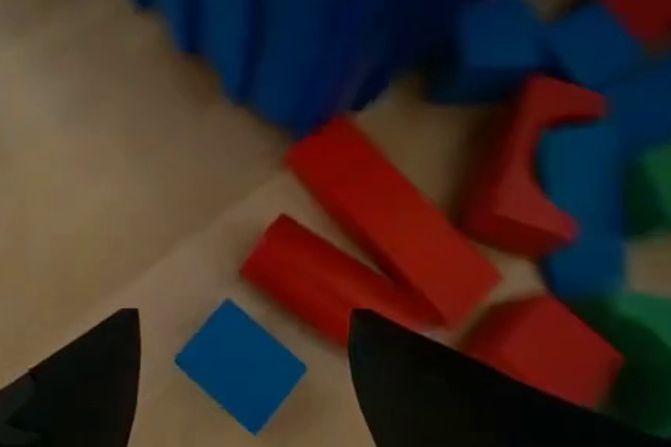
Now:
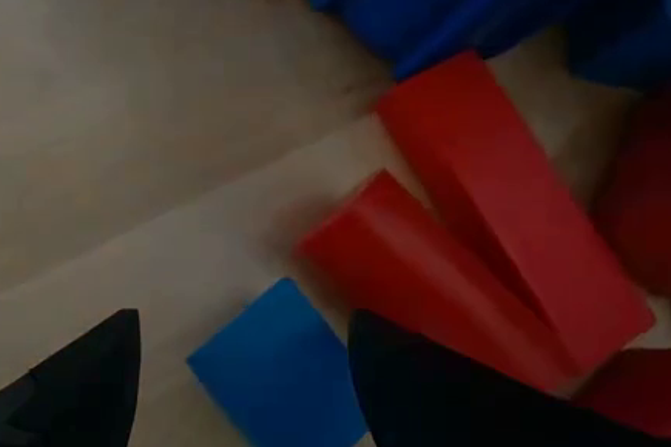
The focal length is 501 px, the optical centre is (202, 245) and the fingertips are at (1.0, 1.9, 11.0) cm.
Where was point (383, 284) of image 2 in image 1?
[297, 289]
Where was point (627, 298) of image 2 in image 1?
[482, 269]
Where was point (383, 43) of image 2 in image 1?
[281, 120]
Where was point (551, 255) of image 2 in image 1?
[419, 249]
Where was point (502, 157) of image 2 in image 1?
[373, 188]
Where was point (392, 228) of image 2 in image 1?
[294, 252]
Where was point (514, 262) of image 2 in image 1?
[393, 259]
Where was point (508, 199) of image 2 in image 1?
[381, 217]
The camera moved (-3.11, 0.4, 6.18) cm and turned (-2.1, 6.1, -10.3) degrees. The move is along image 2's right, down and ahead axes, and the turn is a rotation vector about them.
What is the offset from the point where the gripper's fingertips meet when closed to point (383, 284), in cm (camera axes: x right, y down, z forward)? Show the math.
In image 1: (297, 289)
Lens distortion: small
Without the rotation = (297, 289) rotated by (2.1, -6.1, 10.3) degrees = (235, 281)
Disparity in x = 235 − 383 = -148 px
Pixels from centre = 235 − 202 = 33 px
Depth = (focal length × move right − pixels from centre × move ahead) / disparity = (501 × (-3.11) − 33 × 6.18) / (-148) = (-1558.11 − 203.94) / (-148) = -1762.05 / (-148) = 11.9 cm
Right of the camera = (x − centre x) × depth / focal length = (383 − 202) × 11.9 / 501 = 4.3 cm
Down from the camera = (y − centre y) × depth / focal length = (284 − 245) × 11.9 / 501 = 0.9 cm
Offset = (right, down, depth) − fingertips = (4.3, 0.9, 11.9) − (1.0, 1.9, 11.0) = (3.3, -1.0, 0.9) cm
Would closing now pinch that exact spot? maybe
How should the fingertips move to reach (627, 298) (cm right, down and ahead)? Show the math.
In image 1: (482, 269)
Lens distortion: small
Without the rotation = (482, 269) rotated by (2.1, -6.1, 10.3) degrees = (409, 292)
Disparity in x = 409 − 627 = -218 px
Pixels from centre = 409 − 202 = 207 px
Depth = (focal length × move right − pixels from centre × move ahead) / disparity = (501 × (-3.11) − 207 × 6.18) / (-218) = (-1558.11 − 1279.26) / (-218) = -2837.37 / (-218) = 13.0 cm
Right of the camera ≈ 11.2 cm
Down from the camera ≈ 1.4 cm
Offset = (right, down, depth) − fingertips = (11.2, 1.4, 13.0) − (1.0, 1.9, 11.0) = (10.2, -0.5, 2.0) cm
Would closing now pinch that exact spot? no
